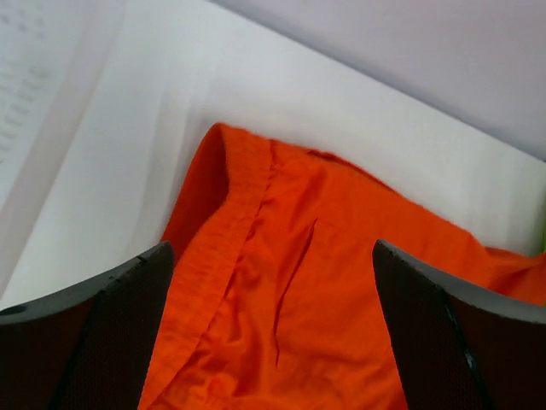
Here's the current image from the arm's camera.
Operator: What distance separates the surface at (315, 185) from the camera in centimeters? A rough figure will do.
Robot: It's about 30 cm away.
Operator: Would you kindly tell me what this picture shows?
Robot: It shows a crumpled bright orange-red piece of fabric on a white surface, with two dark gripper fingers reaching in from the bottom corners.
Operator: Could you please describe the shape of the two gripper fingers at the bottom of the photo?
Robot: They are elongated and taper towards blunt tips.
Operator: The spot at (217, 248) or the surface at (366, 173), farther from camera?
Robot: It's the surface at (366, 173).
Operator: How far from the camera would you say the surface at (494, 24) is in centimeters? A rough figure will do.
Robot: 26 cm or so.
